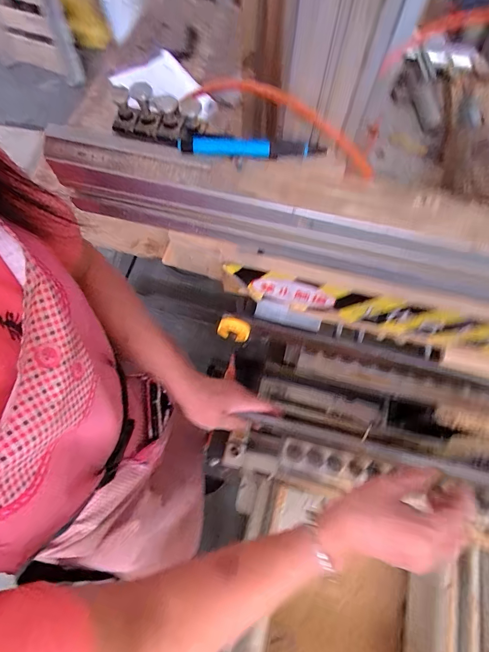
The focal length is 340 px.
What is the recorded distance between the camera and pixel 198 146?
0.939 ft

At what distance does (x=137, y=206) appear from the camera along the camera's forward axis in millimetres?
342

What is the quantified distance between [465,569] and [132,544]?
1011 mm

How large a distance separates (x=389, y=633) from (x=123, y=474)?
1.178m

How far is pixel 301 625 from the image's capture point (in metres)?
1.134

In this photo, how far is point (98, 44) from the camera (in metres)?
1.497

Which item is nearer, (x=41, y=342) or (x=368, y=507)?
(x=41, y=342)

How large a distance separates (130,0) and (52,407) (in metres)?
1.529

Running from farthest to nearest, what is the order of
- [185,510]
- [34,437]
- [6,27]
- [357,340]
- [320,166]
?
1. [6,27]
2. [185,510]
3. [357,340]
4. [320,166]
5. [34,437]

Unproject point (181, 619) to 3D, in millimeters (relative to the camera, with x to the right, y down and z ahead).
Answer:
(-52, 244, 286)

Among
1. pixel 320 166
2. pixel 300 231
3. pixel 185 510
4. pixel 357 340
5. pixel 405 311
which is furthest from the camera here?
pixel 185 510

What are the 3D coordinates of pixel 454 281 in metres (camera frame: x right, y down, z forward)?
(0.212, -0.045, 0.348)

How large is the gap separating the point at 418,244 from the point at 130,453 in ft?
1.393

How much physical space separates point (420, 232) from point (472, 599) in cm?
123.7

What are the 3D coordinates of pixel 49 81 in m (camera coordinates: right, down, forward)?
(-0.876, -1.100, 1.551)

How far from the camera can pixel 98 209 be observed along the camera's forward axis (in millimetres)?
357

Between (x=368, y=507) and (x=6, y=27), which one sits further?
(x=6, y=27)

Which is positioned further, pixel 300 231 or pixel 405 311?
pixel 405 311

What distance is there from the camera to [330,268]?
39.2cm

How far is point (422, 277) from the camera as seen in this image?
355mm

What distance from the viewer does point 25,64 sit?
1506 mm

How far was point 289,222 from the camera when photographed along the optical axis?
1.027 feet

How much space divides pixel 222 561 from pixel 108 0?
1.783 metres
